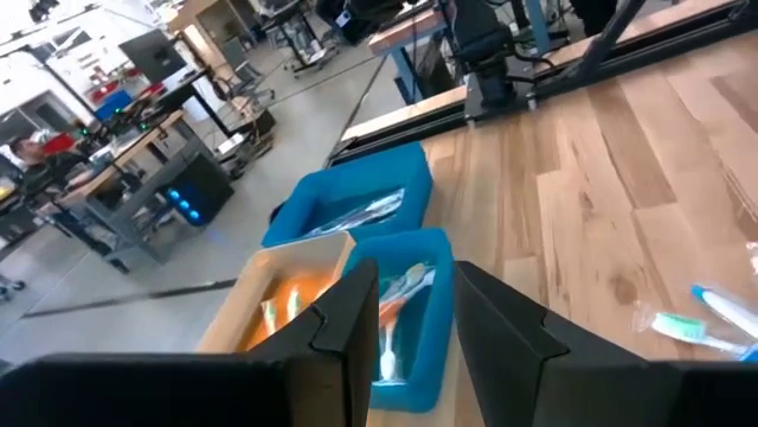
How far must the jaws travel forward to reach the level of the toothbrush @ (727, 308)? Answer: Around 15.0 cm
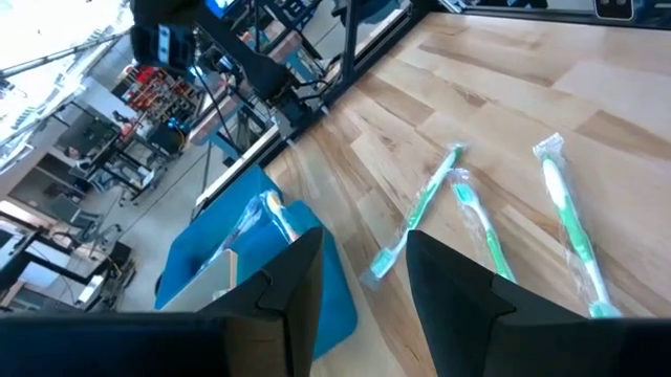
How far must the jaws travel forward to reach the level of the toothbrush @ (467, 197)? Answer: Around 23.5 cm
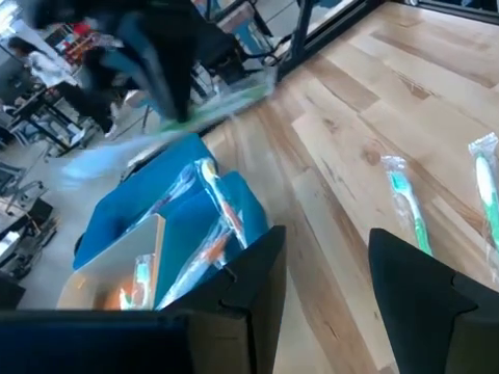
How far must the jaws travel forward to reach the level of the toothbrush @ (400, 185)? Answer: Around 24.6 cm
